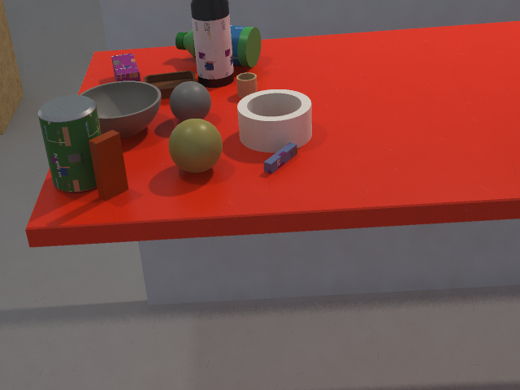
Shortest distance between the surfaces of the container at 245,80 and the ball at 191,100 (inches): 2.8 inches
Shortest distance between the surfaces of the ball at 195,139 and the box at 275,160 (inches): 2.2 inches
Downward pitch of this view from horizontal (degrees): 32°
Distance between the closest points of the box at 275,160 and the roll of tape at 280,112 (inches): 0.2 inches
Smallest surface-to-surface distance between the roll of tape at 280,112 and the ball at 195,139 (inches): 2.0 inches
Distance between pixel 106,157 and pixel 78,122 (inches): 2.2 inches
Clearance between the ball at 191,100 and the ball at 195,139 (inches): 3.2 inches
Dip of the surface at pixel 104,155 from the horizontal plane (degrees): 90°
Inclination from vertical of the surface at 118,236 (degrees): 0°
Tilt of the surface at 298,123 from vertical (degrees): 0°
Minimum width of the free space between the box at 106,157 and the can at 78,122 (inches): 0.7 inches
